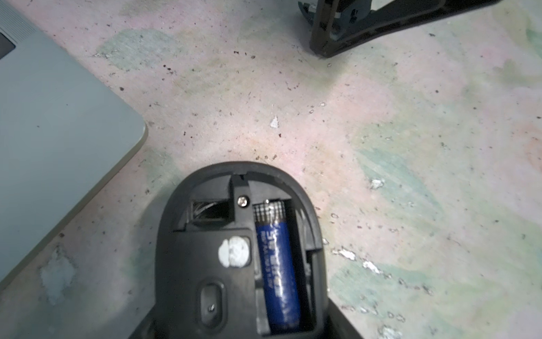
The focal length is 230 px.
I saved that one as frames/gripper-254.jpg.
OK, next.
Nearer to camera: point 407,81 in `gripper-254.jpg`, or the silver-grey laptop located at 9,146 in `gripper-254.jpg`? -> The silver-grey laptop located at 9,146 in `gripper-254.jpg`.
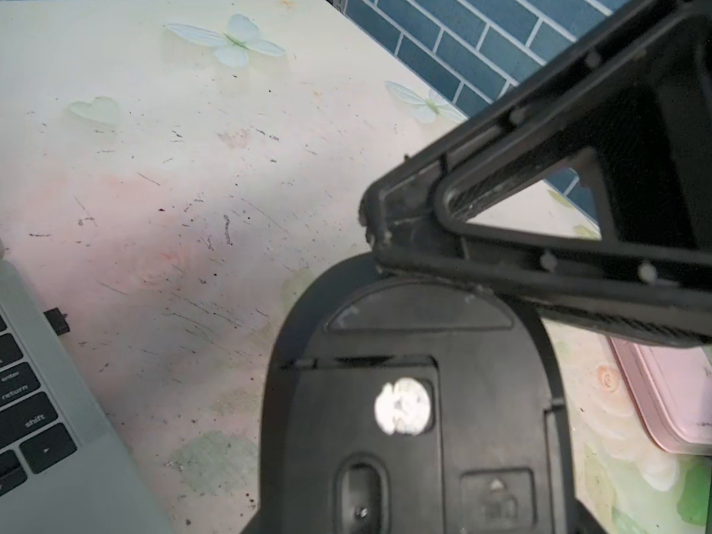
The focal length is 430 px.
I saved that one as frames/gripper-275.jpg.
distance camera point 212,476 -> Approx. 23.6 cm.
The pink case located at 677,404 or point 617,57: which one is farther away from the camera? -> The pink case located at 677,404.
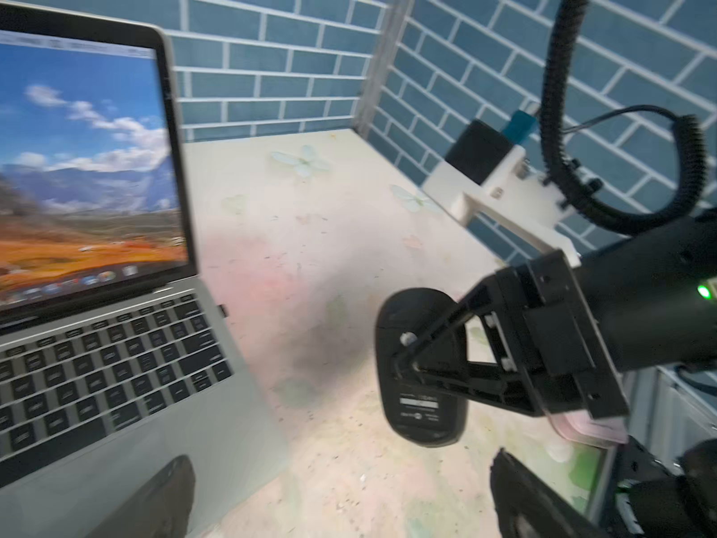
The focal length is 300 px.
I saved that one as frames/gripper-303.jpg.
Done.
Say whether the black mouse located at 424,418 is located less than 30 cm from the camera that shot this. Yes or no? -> Yes.
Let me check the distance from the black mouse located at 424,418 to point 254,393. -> Approx. 16.7 cm.
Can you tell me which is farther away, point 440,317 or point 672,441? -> Point 672,441.
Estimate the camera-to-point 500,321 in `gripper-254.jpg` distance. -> Approx. 11.7 cm.
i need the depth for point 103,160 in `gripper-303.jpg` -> Approx. 20.6 cm.
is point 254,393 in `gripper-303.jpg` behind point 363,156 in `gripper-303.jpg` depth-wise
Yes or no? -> No.
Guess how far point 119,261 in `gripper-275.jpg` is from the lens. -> Approx. 29.5 cm.
